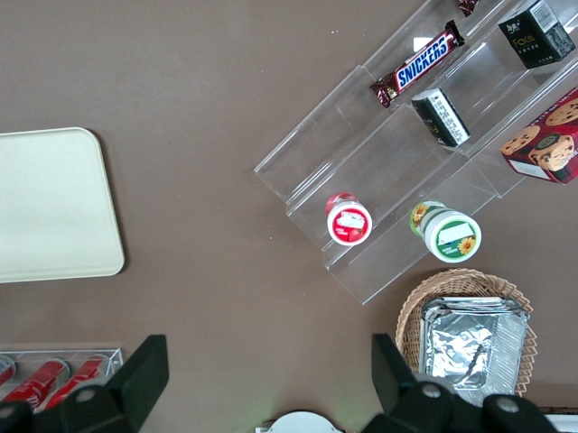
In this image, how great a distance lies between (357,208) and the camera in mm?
391

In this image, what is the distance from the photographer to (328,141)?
0.58 metres

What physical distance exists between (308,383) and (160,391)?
2.056 feet

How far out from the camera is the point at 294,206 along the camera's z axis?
1.895ft

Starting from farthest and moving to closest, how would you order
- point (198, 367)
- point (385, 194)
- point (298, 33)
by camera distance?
point (198, 367) → point (385, 194) → point (298, 33)

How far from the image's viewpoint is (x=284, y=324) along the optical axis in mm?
666

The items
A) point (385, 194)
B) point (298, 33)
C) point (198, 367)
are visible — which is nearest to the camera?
point (298, 33)

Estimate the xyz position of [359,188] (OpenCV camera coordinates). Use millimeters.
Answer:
(109, -43, 600)

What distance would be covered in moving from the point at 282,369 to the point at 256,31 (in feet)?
1.95

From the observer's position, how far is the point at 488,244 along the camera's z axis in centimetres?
61.8

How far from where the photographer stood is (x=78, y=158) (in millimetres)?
592

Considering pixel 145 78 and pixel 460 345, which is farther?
pixel 460 345

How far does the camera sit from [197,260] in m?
0.64

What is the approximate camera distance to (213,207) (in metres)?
0.61

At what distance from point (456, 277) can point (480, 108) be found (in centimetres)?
27.5

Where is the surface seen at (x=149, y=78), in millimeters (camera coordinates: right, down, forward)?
(-225, -211, 559)

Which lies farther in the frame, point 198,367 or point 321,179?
point 198,367

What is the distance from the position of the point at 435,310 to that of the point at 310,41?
47.1 centimetres

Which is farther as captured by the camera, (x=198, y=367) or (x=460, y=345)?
(x=198, y=367)

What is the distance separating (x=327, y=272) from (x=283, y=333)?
147 millimetres

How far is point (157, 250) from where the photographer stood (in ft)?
2.08

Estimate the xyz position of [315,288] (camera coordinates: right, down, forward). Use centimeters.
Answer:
(3.8, 13.4, 64.5)

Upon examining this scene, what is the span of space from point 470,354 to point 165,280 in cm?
54.4
